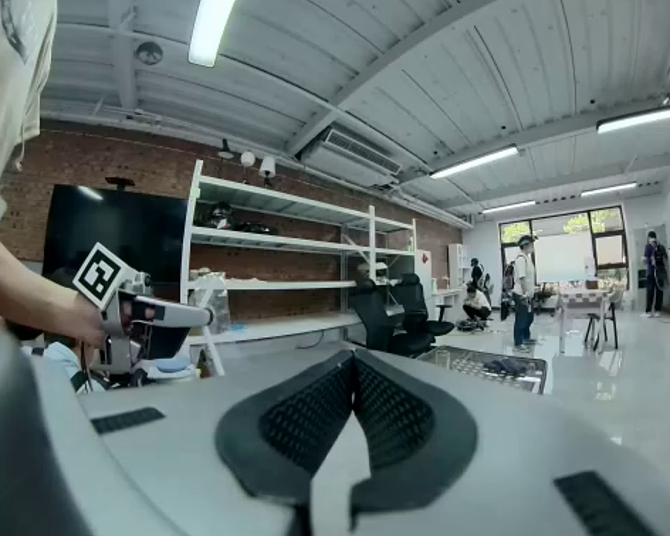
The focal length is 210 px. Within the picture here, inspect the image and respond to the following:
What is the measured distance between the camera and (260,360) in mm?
2268

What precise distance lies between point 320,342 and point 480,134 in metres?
3.61

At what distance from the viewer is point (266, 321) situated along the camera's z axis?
8.059ft

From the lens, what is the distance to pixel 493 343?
277.6 cm

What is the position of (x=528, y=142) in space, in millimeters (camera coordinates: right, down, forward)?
(2430, -1565, 1807)

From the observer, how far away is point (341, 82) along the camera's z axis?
5.462ft

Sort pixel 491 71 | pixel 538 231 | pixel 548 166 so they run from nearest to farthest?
pixel 491 71
pixel 548 166
pixel 538 231

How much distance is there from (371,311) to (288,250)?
128.2 cm

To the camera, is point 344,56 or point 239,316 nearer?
point 344,56

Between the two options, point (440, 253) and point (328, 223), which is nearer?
point (328, 223)

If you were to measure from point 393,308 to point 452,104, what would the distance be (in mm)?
2826

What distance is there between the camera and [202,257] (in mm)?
2161

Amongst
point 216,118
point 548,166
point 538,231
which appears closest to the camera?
point 216,118

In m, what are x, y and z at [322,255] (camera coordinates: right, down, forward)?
(-0.173, -0.170, 3.056)

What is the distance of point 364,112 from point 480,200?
142.66 inches

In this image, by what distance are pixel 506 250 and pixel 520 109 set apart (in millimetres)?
4438

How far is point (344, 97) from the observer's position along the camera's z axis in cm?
168.9

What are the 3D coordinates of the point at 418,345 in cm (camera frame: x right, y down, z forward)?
(75.3, 73.0, 185.9)

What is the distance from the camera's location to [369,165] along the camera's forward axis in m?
2.78

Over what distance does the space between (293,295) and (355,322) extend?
89.3 cm

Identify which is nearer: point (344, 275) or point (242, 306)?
point (242, 306)

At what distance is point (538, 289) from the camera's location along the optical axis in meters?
4.43

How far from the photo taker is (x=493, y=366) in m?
0.83
